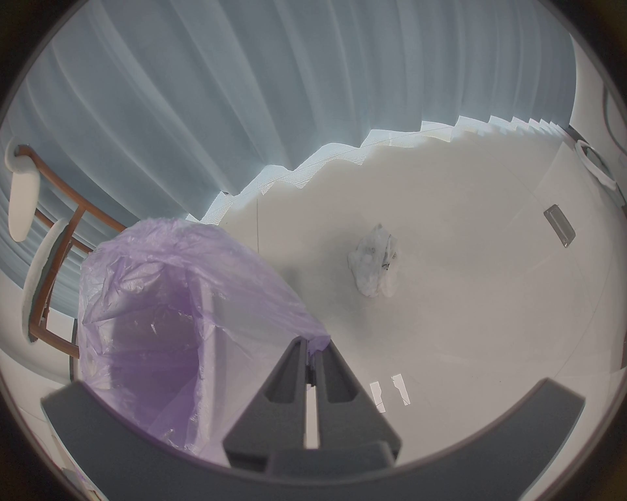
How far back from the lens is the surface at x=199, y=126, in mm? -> Along the camera's viewing axis, the surface at x=199, y=126 is 318 millimetres out.
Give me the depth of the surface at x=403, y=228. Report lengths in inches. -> The surface at x=403, y=228 appears at a camera distance of 12.5 inches.
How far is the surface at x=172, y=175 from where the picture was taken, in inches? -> The camera sees the surface at x=172, y=175 at a depth of 15.5 inches.
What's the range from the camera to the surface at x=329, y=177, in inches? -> The depth of the surface at x=329, y=177 is 17.8 inches.
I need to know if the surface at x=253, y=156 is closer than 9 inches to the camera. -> no
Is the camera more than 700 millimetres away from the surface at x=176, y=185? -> no
